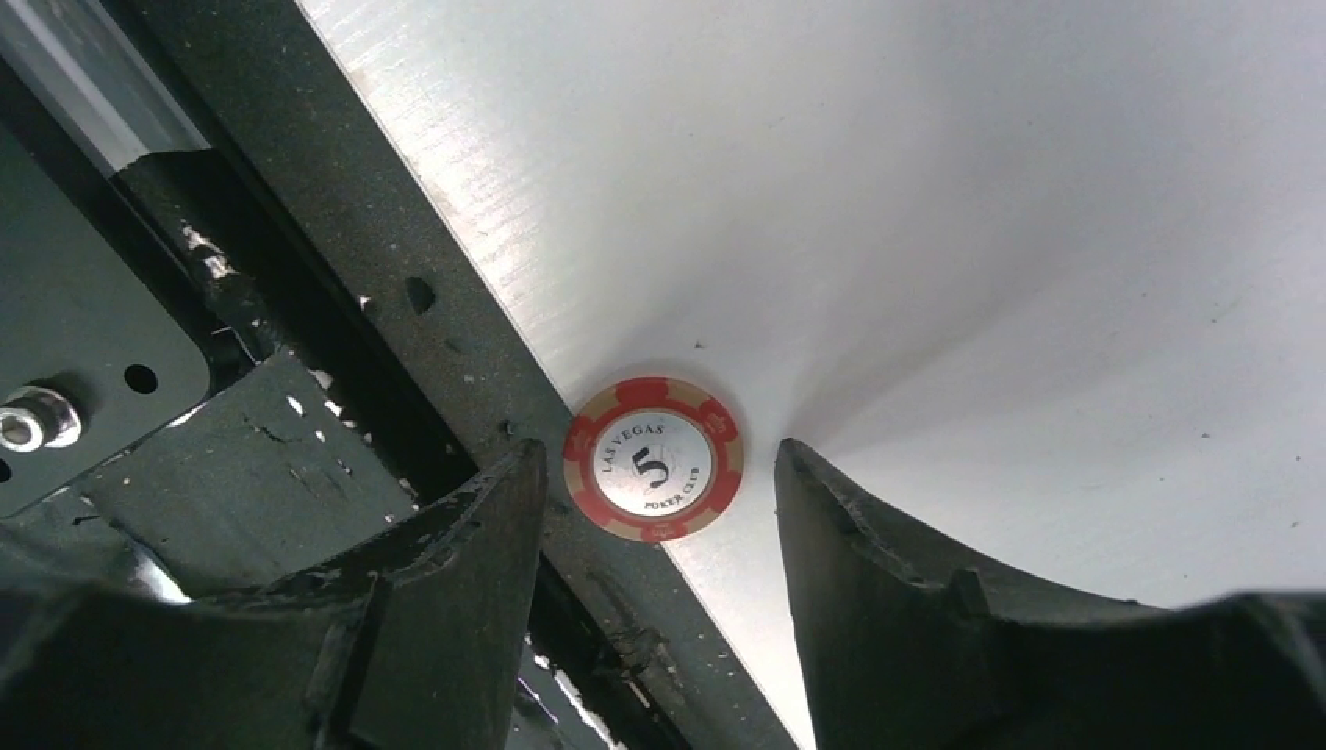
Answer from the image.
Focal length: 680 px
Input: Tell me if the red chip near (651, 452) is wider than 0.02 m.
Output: yep
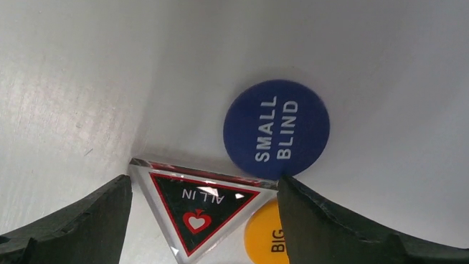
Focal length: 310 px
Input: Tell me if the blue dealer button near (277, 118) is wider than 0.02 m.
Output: yep
